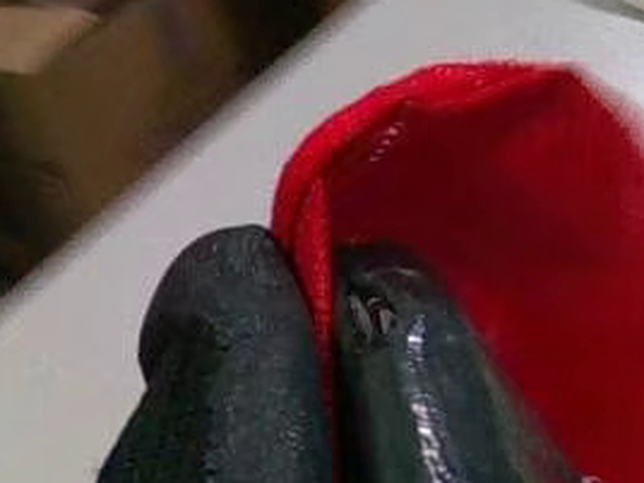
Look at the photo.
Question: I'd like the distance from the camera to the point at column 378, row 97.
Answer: 0.09 metres or so.

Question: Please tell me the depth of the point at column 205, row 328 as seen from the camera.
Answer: The depth is 0.07 metres.

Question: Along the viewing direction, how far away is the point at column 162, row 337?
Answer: Depth: 0.08 metres.

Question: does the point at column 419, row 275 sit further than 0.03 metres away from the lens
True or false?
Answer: True

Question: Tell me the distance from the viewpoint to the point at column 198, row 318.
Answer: The point at column 198, row 318 sits about 0.07 metres away.

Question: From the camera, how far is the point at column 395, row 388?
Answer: That's 0.07 metres.

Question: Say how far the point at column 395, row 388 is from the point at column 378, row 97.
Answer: It comes to 0.03 metres.

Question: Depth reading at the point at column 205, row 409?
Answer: 0.07 metres.

